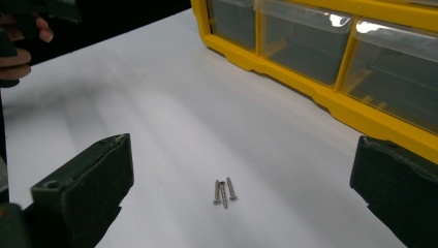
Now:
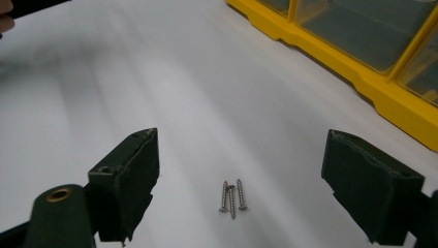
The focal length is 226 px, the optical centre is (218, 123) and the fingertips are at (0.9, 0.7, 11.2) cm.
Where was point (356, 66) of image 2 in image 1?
[311, 83]
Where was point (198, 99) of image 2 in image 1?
[189, 120]
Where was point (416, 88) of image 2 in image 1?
[356, 95]
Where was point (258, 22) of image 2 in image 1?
[234, 58]
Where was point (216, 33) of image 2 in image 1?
[200, 69]
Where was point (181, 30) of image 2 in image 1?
[170, 69]
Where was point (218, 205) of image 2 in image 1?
[212, 198]
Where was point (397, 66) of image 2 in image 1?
[338, 80]
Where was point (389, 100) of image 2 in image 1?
[339, 106]
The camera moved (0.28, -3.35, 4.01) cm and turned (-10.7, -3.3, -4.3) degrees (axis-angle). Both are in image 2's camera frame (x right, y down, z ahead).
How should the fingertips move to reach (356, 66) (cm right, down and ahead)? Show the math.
Match in image 1: (311, 83)
Lens distortion: small
Without the rotation = (311, 83) rotated by (10.7, 3.3, 4.3) degrees = (336, 44)
Disparity in y = 44 − 66 = -22 px
Pixels from centre = 44 − 123 = -79 px
Depth = (focal length × move down − pixels from centre × move ahead) / disparity = (226 × (-3.35) − (-79) × 4.01) / (-22) = (-757.1 − (-316.79)) / (-22) = -440.31 / (-22) = 20.0 cm
Right of the camera ≈ 12.4 cm
Down from the camera ≈ -5.1 cm
From the fingertips = (right, down, depth) − fingertips = (12.4, -5.1, 20.0) − (0.9, 0.7, 11.2) = (11.5, -5.8, 8.8) cm
Would the fingertips close on that exact spot? no
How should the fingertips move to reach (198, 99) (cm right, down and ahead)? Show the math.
Match in image 1: (189, 120)
Lens distortion: small
Without the rotation = (189, 120) rotated by (10.7, 3.3, 4.3) degrees = (204, 76)
Disparity in y = 76 − 99 = -23 px
Pixels from centre = 76 − 123 = -47 px
Depth = (focal length × move down − pixels from centre × move ahead) / disparity = (226 × (-3.35) − (-47) × 4.01) / (-23) = (-757.1 − (-188.47)) / (-23) = -568.63 / (-23) = 24.7 cm
Right of the camera = (x − centre x) × depth / focal length = (198 − 218) × 24.7 / 226 = -2.2 cm
Down from the camera = (y − centre y) × depth / focal length = (99 − 123) × 24.7 / 226 = -2.6 cm
From the fingertips = (right, down, depth) − fingertips = (-2.2, -2.6, 24.7) − (0.9, 0.7, 11.2) = (-3.1, -3.3, 13.5) cm
Would the fingertips close on that exact spot? no
